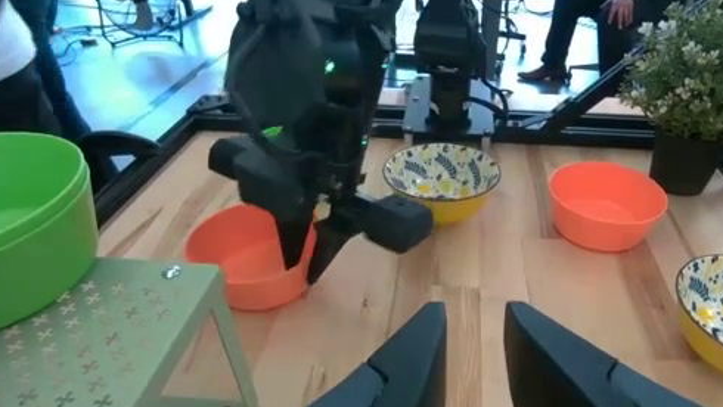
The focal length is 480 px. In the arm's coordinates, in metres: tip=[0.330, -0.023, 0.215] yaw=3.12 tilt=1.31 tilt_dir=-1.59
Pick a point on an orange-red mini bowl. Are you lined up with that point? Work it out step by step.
Orange-red mini bowl: at (247, 261)
Going straight down, the gripper lands: below the image
Gap right in the image ≈ -0.197 m
Gap up in the image ≈ 0.289 m
Image right, in the arm's axes = (cos(yaw), sin(yaw)) = (cos(3.12), sin(3.12)) = (-1.000, 0.022)
Image up, in the arm's axes = (-sin(yaw), cos(yaw)) = (-0.022, -1.000)
Move = gap right × image right + gap up × image up = -0.197 × (-1.000, 0.022) + 0.289 × (-0.022, -1.000) = (0.191, -0.293) m
New position = tip + move = (0.330, -0.023) + (0.191, -0.293) = (0.521, -0.316) m
Length of the move = √(0.191² + (-0.293)²) = 0.350 m
Lined up (within 0.02 m)? 0.350 ≥ 0.02, so no
